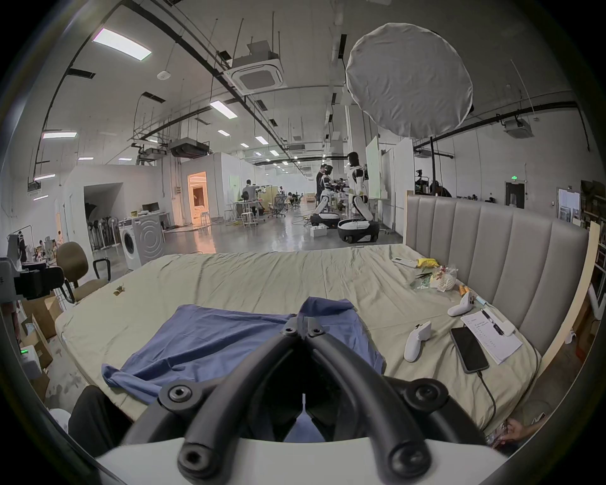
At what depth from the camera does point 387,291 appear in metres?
0.62

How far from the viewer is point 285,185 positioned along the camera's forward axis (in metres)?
7.50

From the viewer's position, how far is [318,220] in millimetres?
4123

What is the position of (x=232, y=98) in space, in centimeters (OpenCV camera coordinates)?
(-190.3, -387.2, 356.9)

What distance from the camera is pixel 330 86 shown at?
467.1cm

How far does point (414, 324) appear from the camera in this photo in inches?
16.76

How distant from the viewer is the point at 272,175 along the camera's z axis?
7.44m

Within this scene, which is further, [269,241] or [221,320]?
[269,241]

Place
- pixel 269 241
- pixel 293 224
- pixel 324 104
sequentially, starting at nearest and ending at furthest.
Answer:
pixel 269 241 < pixel 293 224 < pixel 324 104

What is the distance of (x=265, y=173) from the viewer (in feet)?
24.32

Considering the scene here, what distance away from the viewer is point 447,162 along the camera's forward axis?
5995mm

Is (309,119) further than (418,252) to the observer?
Yes

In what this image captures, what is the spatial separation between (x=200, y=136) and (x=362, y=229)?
7.59 m

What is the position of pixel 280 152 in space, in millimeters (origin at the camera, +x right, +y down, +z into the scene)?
(-1044, -4122, 7459)

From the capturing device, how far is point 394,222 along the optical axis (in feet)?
11.03

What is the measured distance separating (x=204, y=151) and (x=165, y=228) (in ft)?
11.84

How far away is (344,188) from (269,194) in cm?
477.4

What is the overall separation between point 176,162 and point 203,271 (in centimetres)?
810.4

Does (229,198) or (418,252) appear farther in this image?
(229,198)

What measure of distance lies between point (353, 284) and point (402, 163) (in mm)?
2860

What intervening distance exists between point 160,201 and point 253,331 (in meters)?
8.40

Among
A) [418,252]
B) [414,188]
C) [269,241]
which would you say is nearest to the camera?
[418,252]

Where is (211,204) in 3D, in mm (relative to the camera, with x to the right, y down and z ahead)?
(-3841, -1607, 6810)
